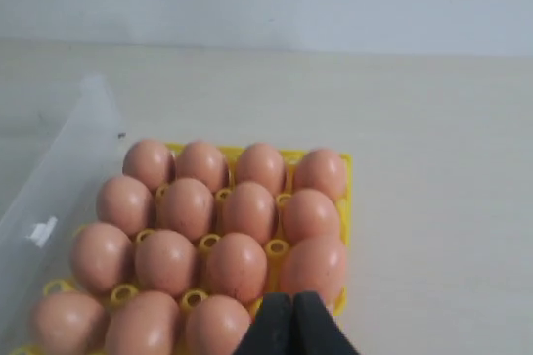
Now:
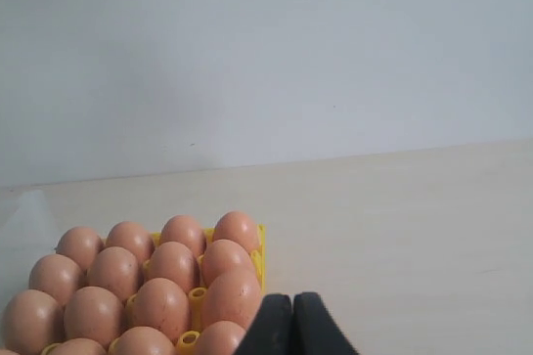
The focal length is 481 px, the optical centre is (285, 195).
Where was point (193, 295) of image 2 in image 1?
[271, 250]
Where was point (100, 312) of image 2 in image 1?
[172, 260]
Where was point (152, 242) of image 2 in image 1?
[226, 165]
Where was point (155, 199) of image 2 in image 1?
[225, 85]
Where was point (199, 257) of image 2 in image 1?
[278, 197]
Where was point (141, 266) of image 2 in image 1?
[215, 198]
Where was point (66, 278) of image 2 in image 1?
[135, 203]
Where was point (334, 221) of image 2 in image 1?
[429, 149]
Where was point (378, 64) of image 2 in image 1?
out of view
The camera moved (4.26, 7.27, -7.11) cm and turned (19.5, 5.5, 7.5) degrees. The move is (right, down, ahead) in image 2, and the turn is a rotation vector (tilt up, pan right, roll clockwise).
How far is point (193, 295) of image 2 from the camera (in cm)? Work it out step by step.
Same point in image 1: (271, 250)
Lens distortion: small
Without the rotation = (271, 250) rotated by (-19.5, -5.5, -7.5) degrees = (240, 435)
Shift in y = 435 − 295 = 140 px
Pixels from centre = 435 − 195 = 240 px
Depth = (focal length × move down − pixels from centre × move ahead) / shift = (481 × 7.27 − 240 × (-7.11)) / 140 = (3496.87 − (-1706.4)) / 140 = 5203.27 / 140 = 37.2 cm
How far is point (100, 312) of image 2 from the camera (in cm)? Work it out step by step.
Same point in image 1: (172, 260)
Lens distortion: small
Without the rotation = (172, 260) rotated by (-19.5, -5.5, -7.5) degrees = (127, 467)
Shift in y = 467 − 312 = 155 px
Pixels from centre = 467 − 195 = 272 px
Depth = (focal length × move down − pixels from centre × move ahead) / shift = (481 × 7.27 − 272 × (-7.11)) / 155 = (3496.87 − (-1933.92)) / 155 = 5430.79 / 155 = 35.0 cm
